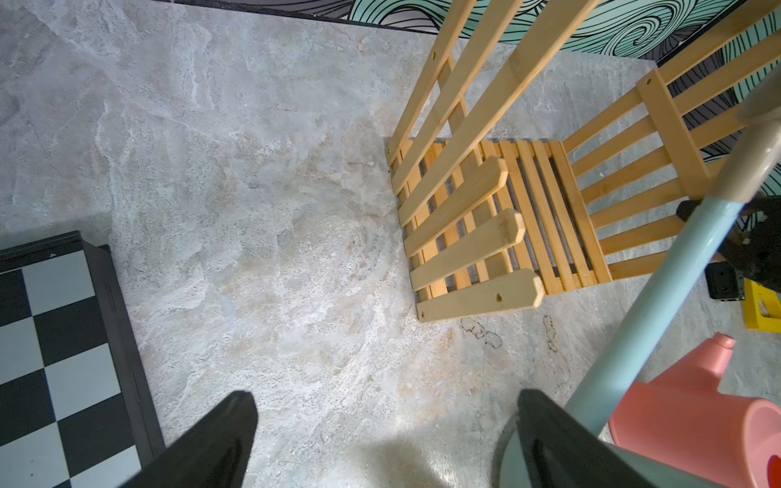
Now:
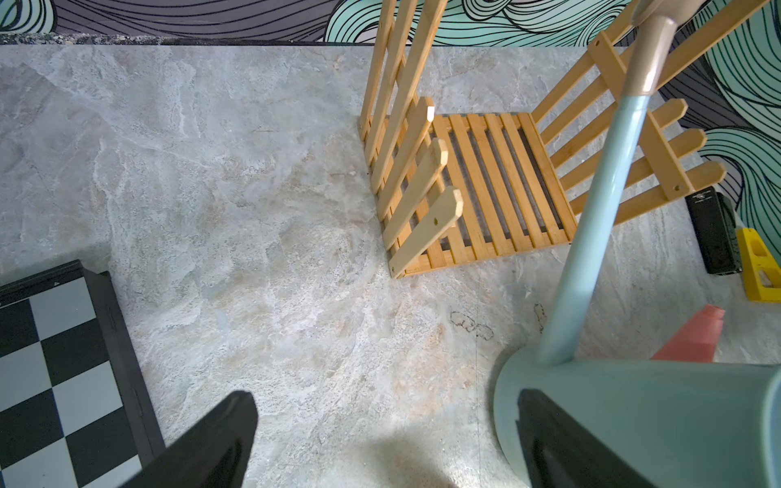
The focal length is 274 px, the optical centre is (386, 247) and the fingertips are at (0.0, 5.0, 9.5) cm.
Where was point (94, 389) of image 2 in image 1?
[90, 373]
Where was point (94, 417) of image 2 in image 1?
[89, 402]
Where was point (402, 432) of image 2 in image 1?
[405, 435]
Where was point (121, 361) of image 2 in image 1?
[120, 344]
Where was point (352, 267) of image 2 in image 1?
[365, 262]
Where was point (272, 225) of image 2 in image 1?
[285, 211]
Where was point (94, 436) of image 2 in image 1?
[88, 422]
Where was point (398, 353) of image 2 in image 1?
[407, 355]
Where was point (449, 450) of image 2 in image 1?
[451, 456]
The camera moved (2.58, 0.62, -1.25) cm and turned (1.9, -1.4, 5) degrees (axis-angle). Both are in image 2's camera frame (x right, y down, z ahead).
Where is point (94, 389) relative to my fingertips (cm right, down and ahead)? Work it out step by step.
Match in image 1: (90, 373)
Lens distortion: small
With the camera's turn undone = (90, 373) rotated by (-1.9, 1.4, -5) degrees = (111, 406)
Shift in x = 111 - 94 = 17 px
Pixels from centre = 111 - 386 = -275 px
Depth = (focal length * move right - pixels from centre * move ahead) / shift = (274 * 2.58 - (-275) * (-1.25)) / 17 = (706.92 - 343.75) / 17 = 363.17 / 17 = 21.4 cm
Right of the camera ~ -22.9 cm
Down from the camera ~ 10.5 cm
Offset = (right, down, depth) - fingertips = (-22.9, 10.5, 21.4) - (0.0, 5.0, 9.5) = (-22.9, 5.5, 11.9) cm
Would closing now pinch that exact spot? no
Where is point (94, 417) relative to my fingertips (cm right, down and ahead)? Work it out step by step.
Match in image 1: (89, 402)
Lens distortion: small
With the camera's turn undone = (89, 402) rotated by (-1.9, 1.4, -5) degrees = (112, 435)
Shift in x = 112 - 94 = 18 px
Pixels from centre = 112 - 386 = -274 px
Depth = (focal length * move right - pixels from centre * move ahead) / shift = (274 * 2.58 - (-274) * (-1.25)) / 18 = (706.92 - 342.5) / 18 = 364.42 / 18 = 20.2 cm
Right of the camera ~ -21.6 cm
Down from the camera ~ 11.7 cm
Offset = (right, down, depth) - fingertips = (-21.6, 11.7, 20.2) - (0.0, 5.0, 9.5) = (-21.6, 6.7, 10.7) cm
Would closing now pinch that exact spot? no
